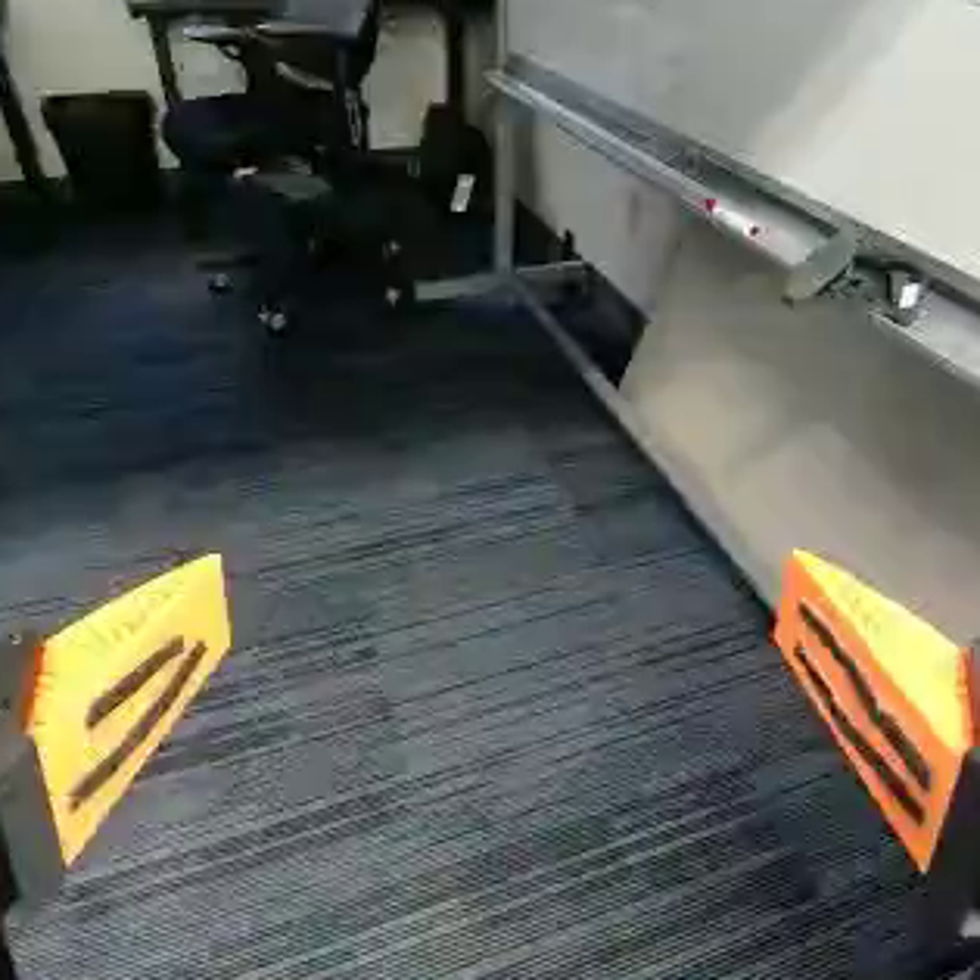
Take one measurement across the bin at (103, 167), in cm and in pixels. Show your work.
Physical size ~ 42.7 cm
Edge pixels: (96, 93), (108, 211)
Size in pixels = sqrt((108 - 96)**2 + (211 - 93)**2) = 119 px
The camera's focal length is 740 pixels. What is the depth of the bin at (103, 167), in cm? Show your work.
Depth = focal length * physical size / size in pixels = 740 * 42.7 / 119 = 265.5 cm
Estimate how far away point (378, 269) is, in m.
2.433
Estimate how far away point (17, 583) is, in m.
1.367
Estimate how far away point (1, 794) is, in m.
0.110
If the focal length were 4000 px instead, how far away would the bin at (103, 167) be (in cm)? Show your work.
Depth = focal length * physical size / size in pixels = 4000 * 42.7 / 119 = 1435.3 cm
